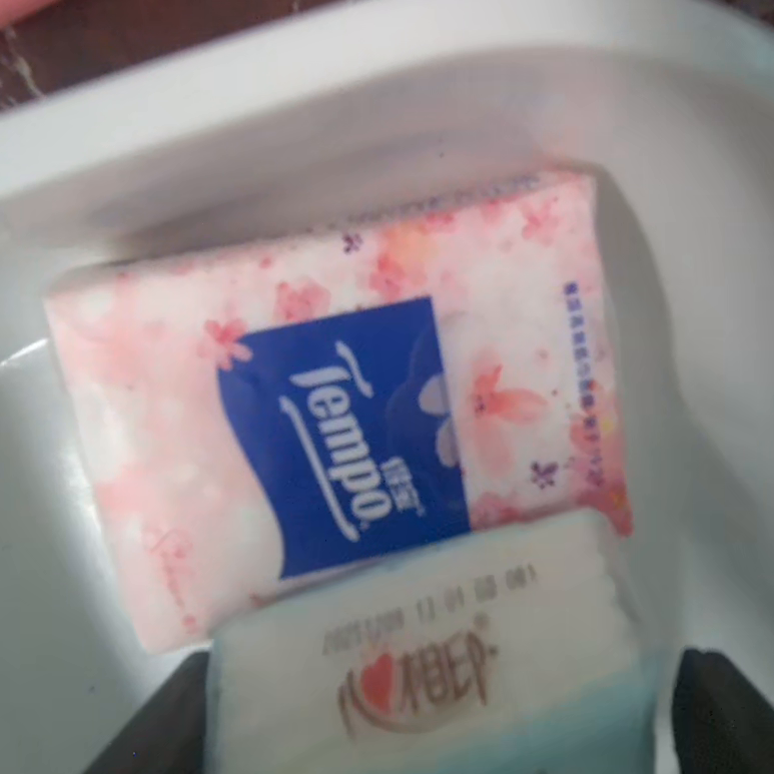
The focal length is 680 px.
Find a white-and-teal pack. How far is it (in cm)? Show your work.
Location: (423, 710)
Edge pixels: (207, 709), (655, 709)
Apparent span = 655 - 207 = 448 px
True span ~ 5.4 cm
Distance from the camera = focal length * true span / apparent span = 680 * 5.4 / 448 = 8.2 cm
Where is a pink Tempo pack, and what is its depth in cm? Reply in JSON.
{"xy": [341, 417], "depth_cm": 9.1}
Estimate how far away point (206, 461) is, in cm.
9.0
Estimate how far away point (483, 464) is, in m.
0.10
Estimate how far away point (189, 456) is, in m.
0.09
